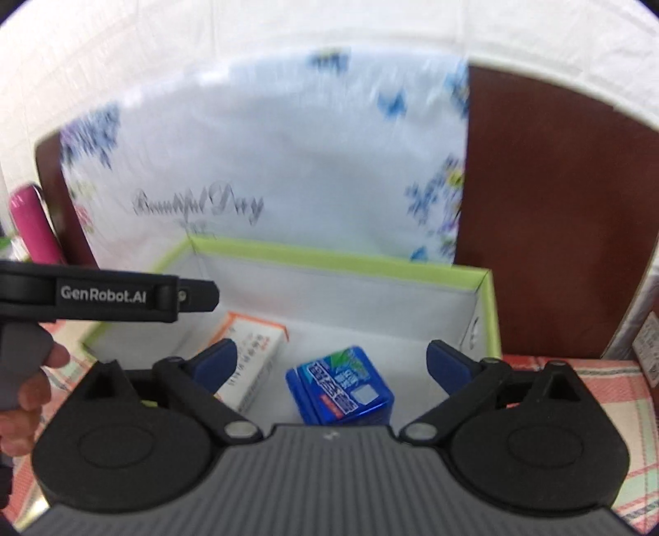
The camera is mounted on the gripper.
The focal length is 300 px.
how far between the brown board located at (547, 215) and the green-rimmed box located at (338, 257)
Roughly 16.9 cm.
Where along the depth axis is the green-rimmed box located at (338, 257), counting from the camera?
The green-rimmed box located at (338, 257) sits about 24.1 cm away.
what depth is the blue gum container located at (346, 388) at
Somewhere near 17.8 cm.
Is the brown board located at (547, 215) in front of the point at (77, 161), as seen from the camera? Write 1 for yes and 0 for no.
1
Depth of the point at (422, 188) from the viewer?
That's 20.4 cm.
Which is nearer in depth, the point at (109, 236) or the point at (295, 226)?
The point at (295, 226) is nearer.
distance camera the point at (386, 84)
It's 17.3 cm away.
